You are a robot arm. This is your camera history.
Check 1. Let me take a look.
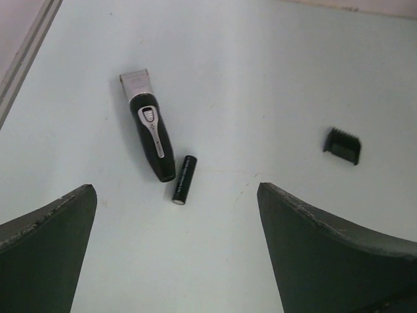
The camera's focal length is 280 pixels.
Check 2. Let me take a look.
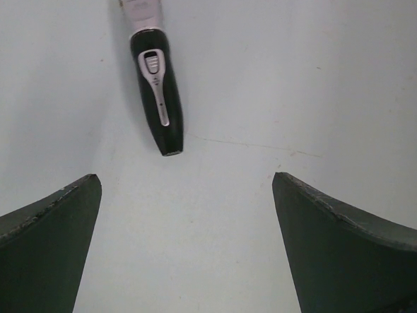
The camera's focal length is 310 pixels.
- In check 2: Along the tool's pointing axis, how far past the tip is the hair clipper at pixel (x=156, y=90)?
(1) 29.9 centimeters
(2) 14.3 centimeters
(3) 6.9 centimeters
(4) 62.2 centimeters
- (2) 14.3 centimeters
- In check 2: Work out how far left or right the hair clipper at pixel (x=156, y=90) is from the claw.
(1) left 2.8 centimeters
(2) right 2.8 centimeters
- (1) left 2.8 centimeters
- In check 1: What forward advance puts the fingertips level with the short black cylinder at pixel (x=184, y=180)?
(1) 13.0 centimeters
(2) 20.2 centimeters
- (1) 13.0 centimeters
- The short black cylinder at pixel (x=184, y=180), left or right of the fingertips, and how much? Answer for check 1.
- Right 0.9 centimeters
